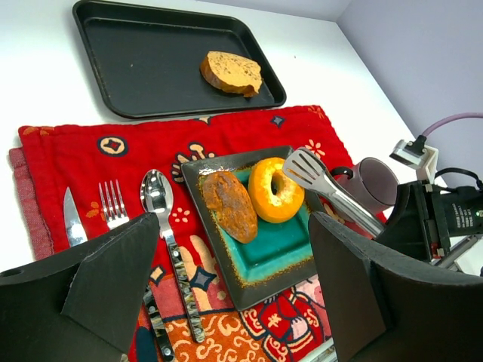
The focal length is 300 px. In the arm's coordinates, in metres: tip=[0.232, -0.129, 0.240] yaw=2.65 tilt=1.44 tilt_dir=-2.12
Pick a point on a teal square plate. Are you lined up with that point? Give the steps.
Teal square plate: pixel (283, 253)
Going straight down, the gripper lands at: (154, 294)
Offset right in the picture ≈ 0.169 m
Offset up in the picture ≈ 0.069 m
Picture right, in the arm's axes = (cos(yaw), sin(yaw)) = (cos(2.65), sin(2.65)) = (-0.882, 0.472)
Picture up, in the arm's axes = (-sin(yaw), cos(yaw)) = (-0.472, -0.882)
Move = offset right * picture right + offset up * picture up = 0.169 * (-0.882, 0.472) + 0.069 * (-0.472, -0.882) = (-0.182, 0.019) m
Goal = tip + move = (0.232, -0.129) + (-0.182, 0.019) = (0.050, -0.110) m
Distance to move = sqrt((-0.182)^2 + 0.019^2) = 0.183 m
Lined up (within 0.02 m)? 0.183 >= 0.02, so no
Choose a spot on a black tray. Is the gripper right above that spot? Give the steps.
Black tray: pixel (136, 68)
Going straight down, the gripper lands at: (154, 294)
Offset right in the picture ≈ -0.080 m
Offset up in the picture ≈ 0.348 m
Picture right, in the arm's axes = (cos(yaw), sin(yaw)) = (cos(2.65), sin(2.65)) = (-0.882, 0.472)
Picture up, in the arm's axes = (-sin(yaw), cos(yaw)) = (-0.472, -0.882)
Move = offset right * picture right + offset up * picture up = -0.080 * (-0.882, 0.472) + 0.348 * (-0.472, -0.882) = (-0.094, -0.345) m
Goal = tip + move = (0.232, -0.129) + (-0.094, -0.345) = (0.138, -0.474) m
Distance to move = sqrt((-0.094)^2 + (-0.345)^2) = 0.358 m
Lined up (within 0.02 m)? 0.358 >= 0.02, so no
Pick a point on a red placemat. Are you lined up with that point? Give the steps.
Red placemat: pixel (69, 161)
Going straight down, the gripper lands at: (154, 294)
Offset right in the picture ≈ -0.122 m
Offset up in the picture ≈ 0.140 m
Picture right, in the arm's axes = (cos(yaw), sin(yaw)) = (cos(2.65), sin(2.65)) = (-0.882, 0.472)
Picture up, in the arm's axes = (-sin(yaw), cos(yaw)) = (-0.472, -0.882)
Move = offset right * picture right + offset up * picture up = -0.122 * (-0.882, 0.472) + 0.140 * (-0.472, -0.882) = (0.042, -0.181) m
Goal = tip + move = (0.232, -0.129) + (0.042, -0.181) = (0.274, -0.310) m
Distance to move = sqrt(0.042^2 + (-0.181)^2) = 0.186 m
Lined up (within 0.02 m)? 0.186 >= 0.02, so no
